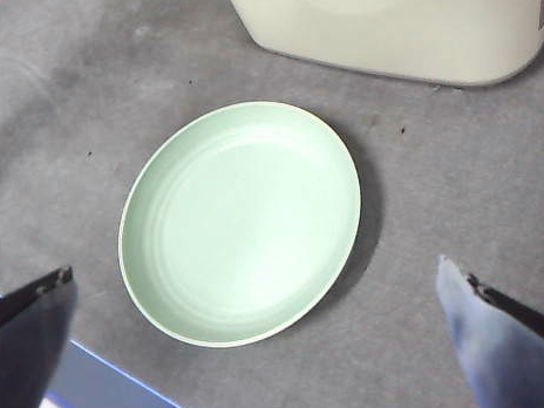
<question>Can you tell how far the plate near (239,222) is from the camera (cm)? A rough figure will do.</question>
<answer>42</answer>
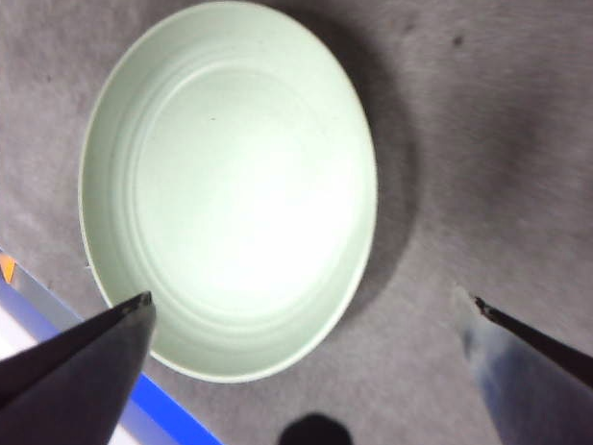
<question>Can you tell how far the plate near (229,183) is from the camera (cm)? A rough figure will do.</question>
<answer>25</answer>
